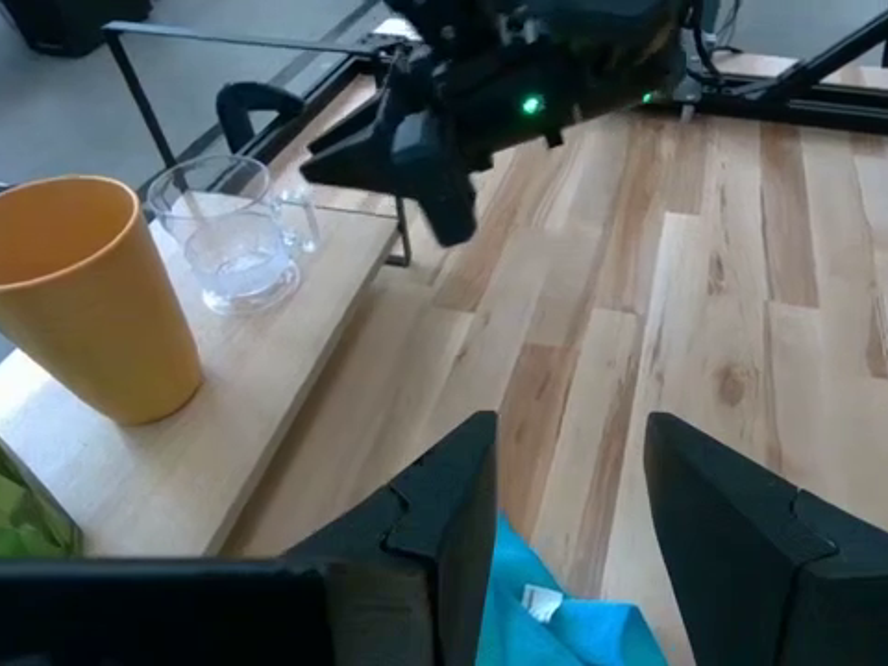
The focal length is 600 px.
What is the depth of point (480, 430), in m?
0.097
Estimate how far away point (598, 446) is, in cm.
39.8
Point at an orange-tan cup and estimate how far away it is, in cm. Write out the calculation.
Position in the image: (45, 256)
Edges: (31, 355), (141, 221)
Apparent size = sqrt((141 - 31)^2 + (355 - 221)^2) = 173 px
Real size: about 8.4 cm
Depth = focal length * real size / apparent size = 600 * 8.4 / 173 = 29.1 cm
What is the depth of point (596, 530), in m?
0.358
